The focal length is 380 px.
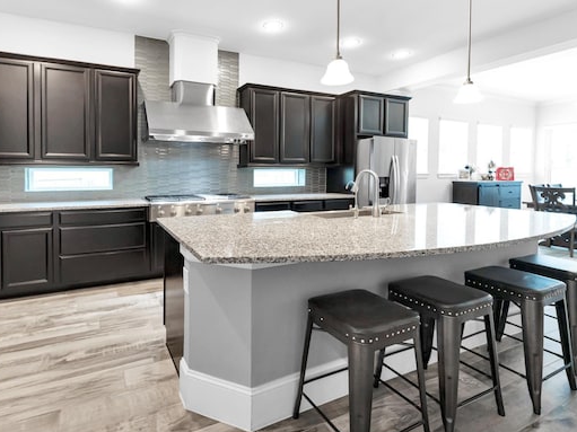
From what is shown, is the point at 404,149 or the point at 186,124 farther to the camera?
the point at 404,149

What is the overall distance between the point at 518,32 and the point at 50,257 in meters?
5.45

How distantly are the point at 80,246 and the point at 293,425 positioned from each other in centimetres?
287

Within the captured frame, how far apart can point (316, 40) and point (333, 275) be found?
360cm

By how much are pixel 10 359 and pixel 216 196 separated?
103 inches

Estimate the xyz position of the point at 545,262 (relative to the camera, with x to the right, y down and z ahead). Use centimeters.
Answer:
(158, 29, 240)

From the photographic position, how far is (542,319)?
187cm

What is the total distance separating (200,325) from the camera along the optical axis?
1809 millimetres

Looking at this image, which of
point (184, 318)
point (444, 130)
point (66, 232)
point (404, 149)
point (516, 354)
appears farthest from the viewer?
point (444, 130)

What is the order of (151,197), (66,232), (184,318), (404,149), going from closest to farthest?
(184,318)
(66,232)
(151,197)
(404,149)

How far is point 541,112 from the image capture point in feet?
29.3

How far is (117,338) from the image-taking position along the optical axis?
265cm

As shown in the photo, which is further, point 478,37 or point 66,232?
point 478,37

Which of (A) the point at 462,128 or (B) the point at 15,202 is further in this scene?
(A) the point at 462,128

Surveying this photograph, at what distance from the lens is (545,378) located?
6.25 feet

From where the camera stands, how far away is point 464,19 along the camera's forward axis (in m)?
4.01

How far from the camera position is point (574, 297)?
2.24 m

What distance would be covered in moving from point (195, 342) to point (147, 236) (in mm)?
2427

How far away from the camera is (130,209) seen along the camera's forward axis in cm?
385

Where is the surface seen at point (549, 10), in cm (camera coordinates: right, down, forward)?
(256, -202, 381)

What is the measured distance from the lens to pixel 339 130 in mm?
5434

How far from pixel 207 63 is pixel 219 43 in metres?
0.44

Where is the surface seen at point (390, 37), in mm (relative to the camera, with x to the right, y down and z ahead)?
(1198, -2116, 4514)
